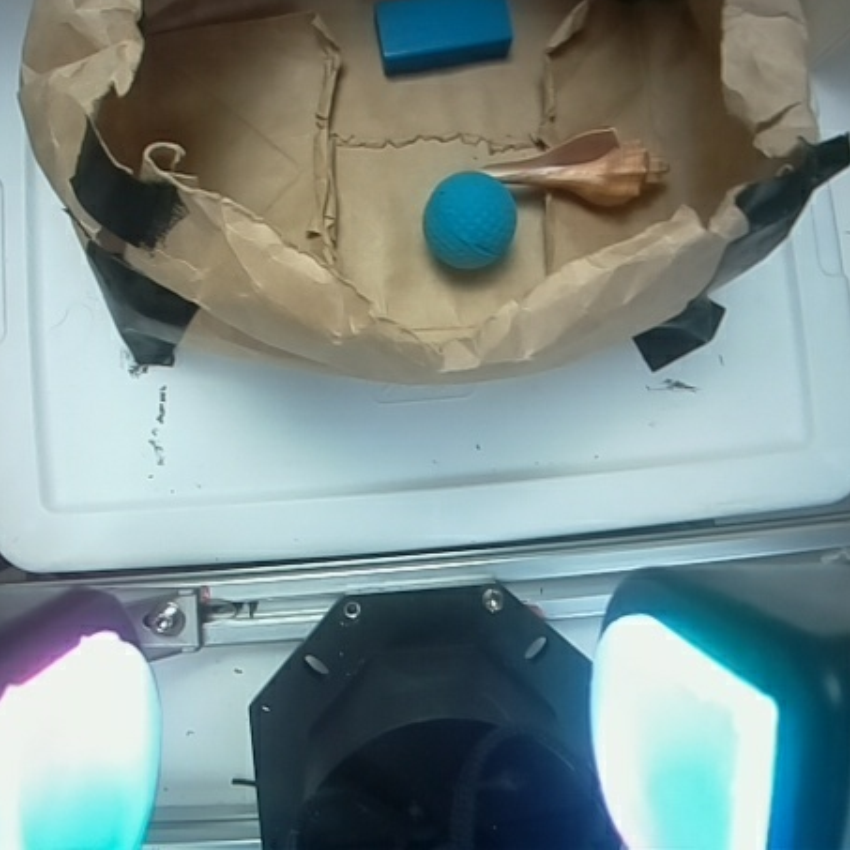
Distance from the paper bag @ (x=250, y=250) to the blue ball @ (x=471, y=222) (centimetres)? 12.8 centimetres
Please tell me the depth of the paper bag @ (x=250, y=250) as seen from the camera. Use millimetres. 157 millimetres
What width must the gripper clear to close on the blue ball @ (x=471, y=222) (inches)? 1.5 inches
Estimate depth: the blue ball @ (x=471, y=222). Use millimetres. 254 millimetres
